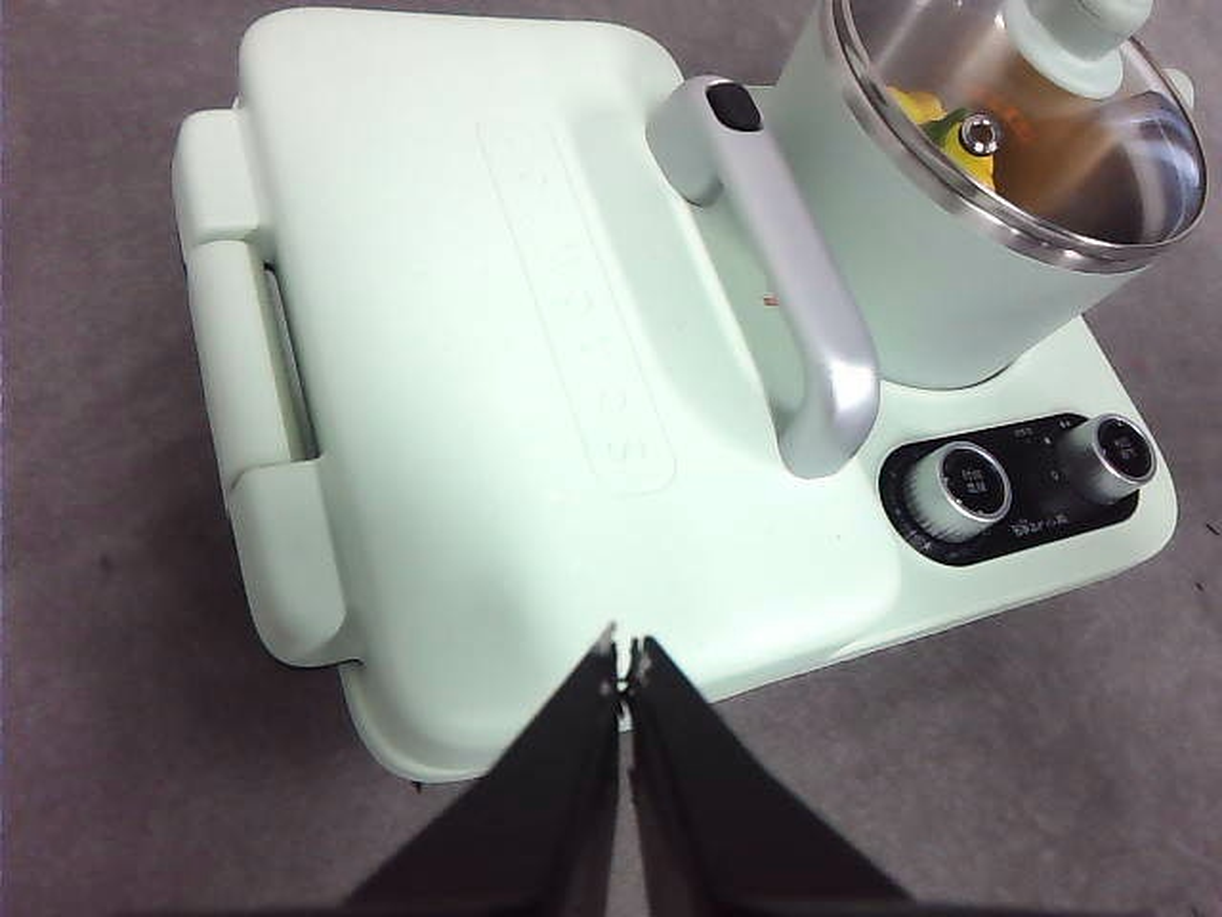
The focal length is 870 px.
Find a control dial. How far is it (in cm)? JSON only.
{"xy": [957, 491], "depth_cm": 31.3}
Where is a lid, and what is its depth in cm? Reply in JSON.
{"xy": [1037, 77], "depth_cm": 30.2}
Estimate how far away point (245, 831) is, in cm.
26.4
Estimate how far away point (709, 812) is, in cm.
7.7
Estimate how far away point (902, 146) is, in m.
0.28
